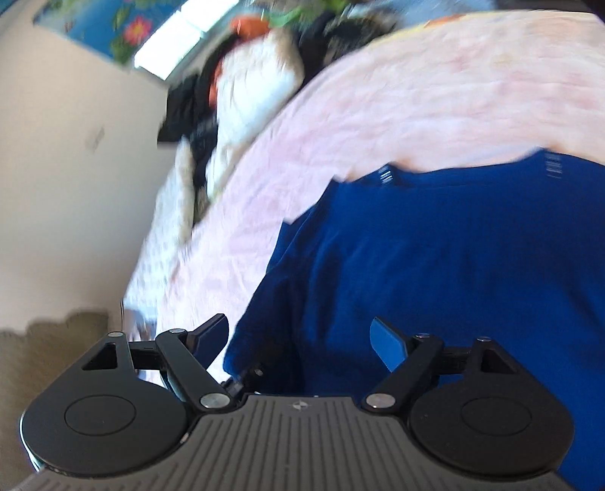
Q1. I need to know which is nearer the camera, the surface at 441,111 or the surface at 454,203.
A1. The surface at 454,203.

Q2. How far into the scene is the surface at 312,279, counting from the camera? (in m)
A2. 0.309 m.

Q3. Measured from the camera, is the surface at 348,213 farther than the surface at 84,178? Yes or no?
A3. No.

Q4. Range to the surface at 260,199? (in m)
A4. 0.505 m.

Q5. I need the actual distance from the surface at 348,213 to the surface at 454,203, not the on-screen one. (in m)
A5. 0.126 m.

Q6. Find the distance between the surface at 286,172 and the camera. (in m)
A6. 0.472 m.

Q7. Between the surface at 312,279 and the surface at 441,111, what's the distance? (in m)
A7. 0.256 m.

